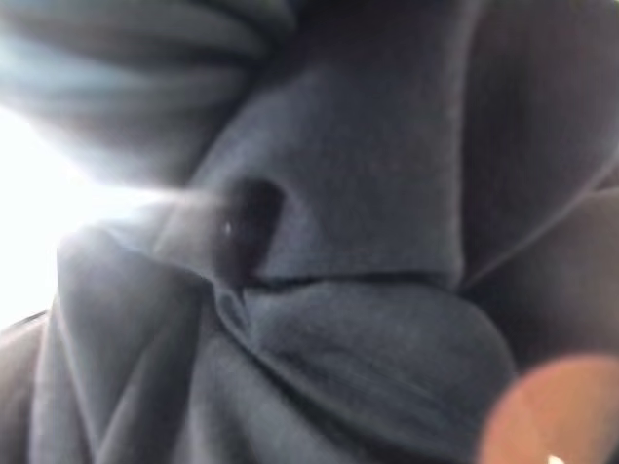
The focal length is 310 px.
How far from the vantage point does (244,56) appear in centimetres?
5.6

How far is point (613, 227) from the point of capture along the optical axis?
7.7 cm

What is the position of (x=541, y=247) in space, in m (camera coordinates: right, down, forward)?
(0.059, 0.004, 0.082)

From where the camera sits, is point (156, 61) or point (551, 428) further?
point (551, 428)

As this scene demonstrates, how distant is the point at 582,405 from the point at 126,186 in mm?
110

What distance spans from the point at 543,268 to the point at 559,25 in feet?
0.17

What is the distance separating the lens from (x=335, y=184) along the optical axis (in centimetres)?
5.9

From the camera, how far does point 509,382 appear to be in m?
0.06

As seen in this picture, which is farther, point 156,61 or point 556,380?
point 556,380

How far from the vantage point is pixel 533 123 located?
0.07m

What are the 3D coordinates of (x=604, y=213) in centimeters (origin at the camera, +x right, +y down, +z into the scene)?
(7.3, -0.4, 7.9)

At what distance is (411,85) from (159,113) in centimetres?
4.5

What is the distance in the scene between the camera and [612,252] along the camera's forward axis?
7.5cm

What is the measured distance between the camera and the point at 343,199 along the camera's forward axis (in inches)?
2.35

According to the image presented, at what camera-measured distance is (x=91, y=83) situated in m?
0.05

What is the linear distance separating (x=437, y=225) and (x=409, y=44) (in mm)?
32

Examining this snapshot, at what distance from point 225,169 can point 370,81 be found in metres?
0.03

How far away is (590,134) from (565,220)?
0.073 feet

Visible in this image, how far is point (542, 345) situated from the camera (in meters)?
0.08

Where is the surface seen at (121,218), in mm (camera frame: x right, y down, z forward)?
(-40, -3, 64)
